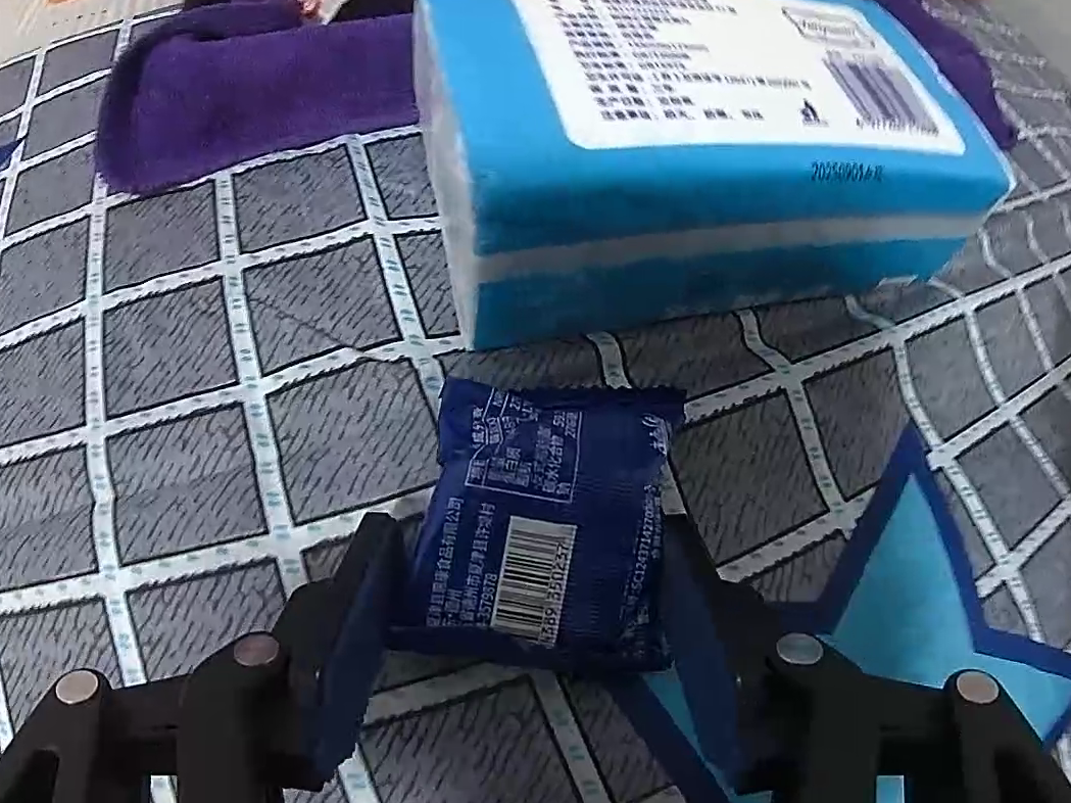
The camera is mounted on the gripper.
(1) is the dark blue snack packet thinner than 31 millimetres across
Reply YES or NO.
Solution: NO
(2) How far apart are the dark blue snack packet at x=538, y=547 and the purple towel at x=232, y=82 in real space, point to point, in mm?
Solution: Around 148 millimetres, point to point.
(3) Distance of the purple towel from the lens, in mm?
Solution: It's roughly 151 millimetres from the lens.
